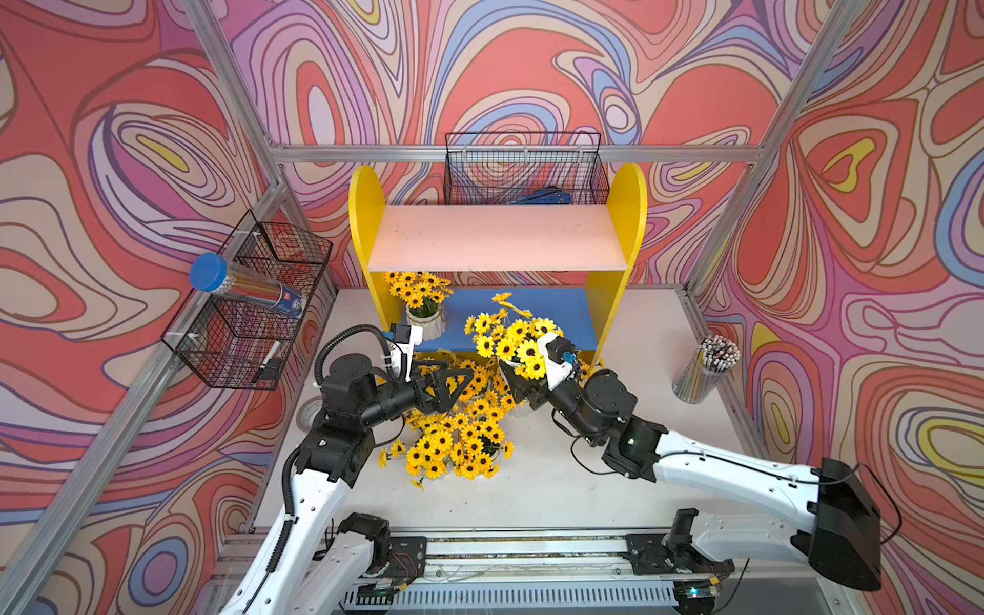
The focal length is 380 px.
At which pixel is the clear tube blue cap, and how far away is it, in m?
(210, 272), 0.640 m
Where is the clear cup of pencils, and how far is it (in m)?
(713, 358), 0.837 m
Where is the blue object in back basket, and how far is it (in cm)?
(553, 196), 89.8 cm
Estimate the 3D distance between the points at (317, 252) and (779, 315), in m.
1.100
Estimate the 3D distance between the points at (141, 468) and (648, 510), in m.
0.935
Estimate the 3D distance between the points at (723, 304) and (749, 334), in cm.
14.2
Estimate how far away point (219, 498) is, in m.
0.759
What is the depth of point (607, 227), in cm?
78.1
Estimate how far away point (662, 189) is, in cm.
101.4
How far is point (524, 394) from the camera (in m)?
0.605
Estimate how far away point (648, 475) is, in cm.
53.8
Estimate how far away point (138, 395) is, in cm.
56.8
